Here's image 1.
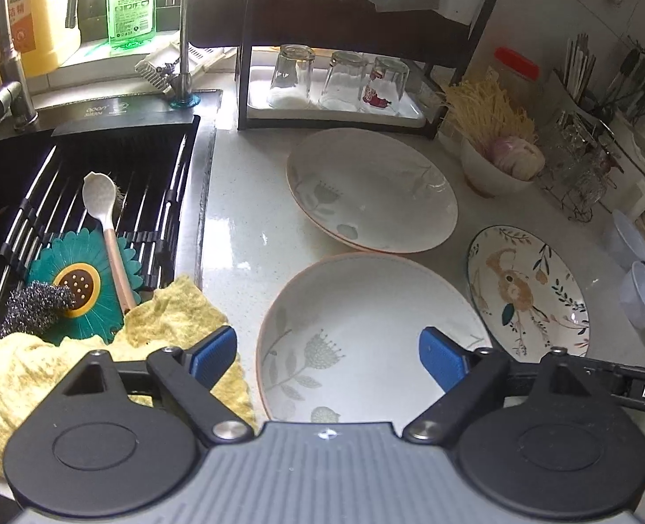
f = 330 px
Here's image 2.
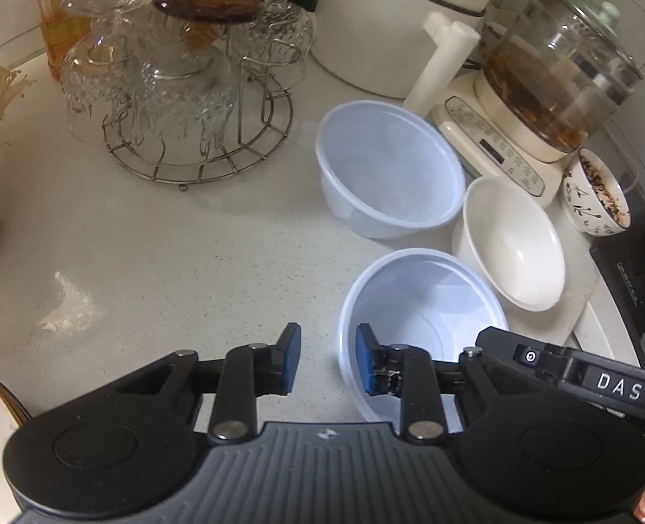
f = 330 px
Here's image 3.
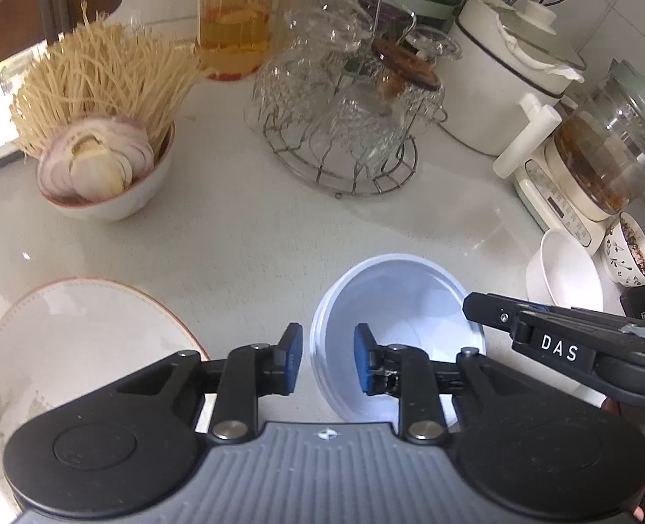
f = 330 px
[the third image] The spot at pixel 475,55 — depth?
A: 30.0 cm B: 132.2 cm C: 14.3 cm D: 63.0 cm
A

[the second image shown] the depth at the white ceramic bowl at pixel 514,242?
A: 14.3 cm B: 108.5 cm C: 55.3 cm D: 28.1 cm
D

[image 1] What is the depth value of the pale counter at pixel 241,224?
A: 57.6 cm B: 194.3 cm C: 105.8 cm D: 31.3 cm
D

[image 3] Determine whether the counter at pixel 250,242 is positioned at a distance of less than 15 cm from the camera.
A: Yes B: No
B

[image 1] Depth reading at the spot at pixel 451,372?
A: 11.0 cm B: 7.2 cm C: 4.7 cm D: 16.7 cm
A

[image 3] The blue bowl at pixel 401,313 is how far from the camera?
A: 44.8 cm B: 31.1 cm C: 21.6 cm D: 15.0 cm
C

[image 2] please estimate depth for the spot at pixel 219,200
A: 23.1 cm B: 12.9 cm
A

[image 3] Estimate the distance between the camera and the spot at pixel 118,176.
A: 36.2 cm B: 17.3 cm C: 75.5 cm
B

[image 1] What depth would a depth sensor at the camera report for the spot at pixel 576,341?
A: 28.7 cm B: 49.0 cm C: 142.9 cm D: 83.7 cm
A

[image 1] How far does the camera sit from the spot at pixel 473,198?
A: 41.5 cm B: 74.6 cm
A

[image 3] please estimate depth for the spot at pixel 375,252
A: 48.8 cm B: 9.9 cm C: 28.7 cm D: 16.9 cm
C

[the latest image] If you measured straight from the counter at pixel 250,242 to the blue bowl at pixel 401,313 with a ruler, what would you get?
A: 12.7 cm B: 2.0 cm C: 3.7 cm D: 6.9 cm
A

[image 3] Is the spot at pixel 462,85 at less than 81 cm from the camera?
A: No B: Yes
B

